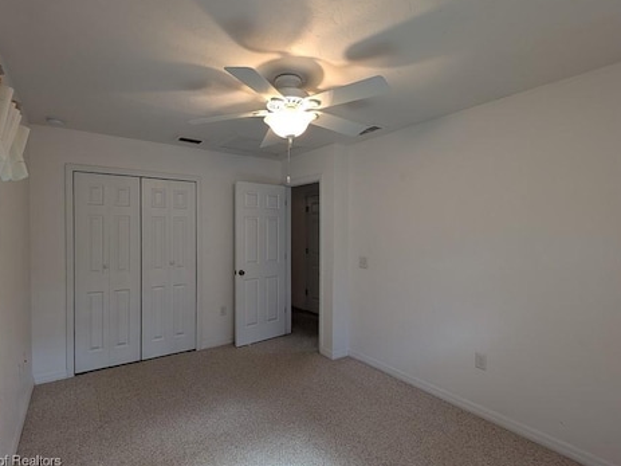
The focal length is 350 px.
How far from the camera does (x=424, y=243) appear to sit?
3015mm

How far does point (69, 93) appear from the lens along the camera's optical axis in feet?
7.22

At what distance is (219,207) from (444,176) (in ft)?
7.82

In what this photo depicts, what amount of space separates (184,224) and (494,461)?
325 cm

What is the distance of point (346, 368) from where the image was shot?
11.2ft

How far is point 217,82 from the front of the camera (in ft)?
6.81

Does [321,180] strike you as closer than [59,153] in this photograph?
No

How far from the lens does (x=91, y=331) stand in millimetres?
3161

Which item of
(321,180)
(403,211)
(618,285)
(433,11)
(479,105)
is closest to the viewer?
(433,11)

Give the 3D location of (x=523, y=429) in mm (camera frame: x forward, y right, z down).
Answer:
(2393, 1412, 1304)

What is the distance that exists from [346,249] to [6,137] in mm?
2938

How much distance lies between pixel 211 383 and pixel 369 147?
8.70 ft

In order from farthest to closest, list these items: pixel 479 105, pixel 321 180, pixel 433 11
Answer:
pixel 321 180 → pixel 479 105 → pixel 433 11

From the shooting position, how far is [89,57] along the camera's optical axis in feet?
5.78

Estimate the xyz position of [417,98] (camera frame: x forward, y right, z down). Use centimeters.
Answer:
(243, 73, -92)

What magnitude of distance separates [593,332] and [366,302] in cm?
180

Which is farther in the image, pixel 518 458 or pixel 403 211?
pixel 403 211

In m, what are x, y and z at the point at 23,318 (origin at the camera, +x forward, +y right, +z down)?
(2.43, -2.12, 0.63)

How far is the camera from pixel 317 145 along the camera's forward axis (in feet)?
12.1

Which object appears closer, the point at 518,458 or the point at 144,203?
the point at 518,458

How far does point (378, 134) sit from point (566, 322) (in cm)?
205

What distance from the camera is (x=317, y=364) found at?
3467mm

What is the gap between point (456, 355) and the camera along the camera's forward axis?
278cm
